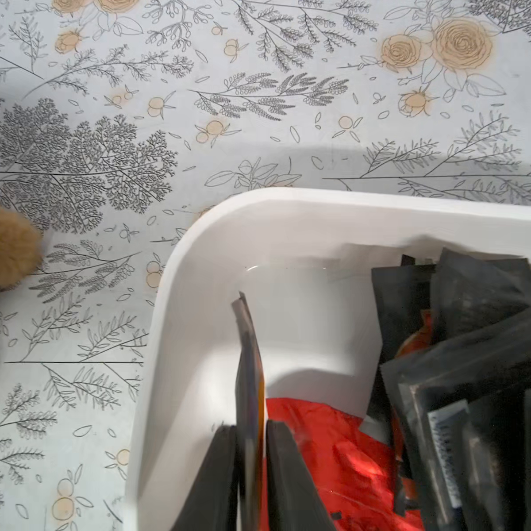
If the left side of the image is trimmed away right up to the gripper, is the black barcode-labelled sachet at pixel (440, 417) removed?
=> No.
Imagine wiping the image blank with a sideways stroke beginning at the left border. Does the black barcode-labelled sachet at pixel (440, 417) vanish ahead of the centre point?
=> No.
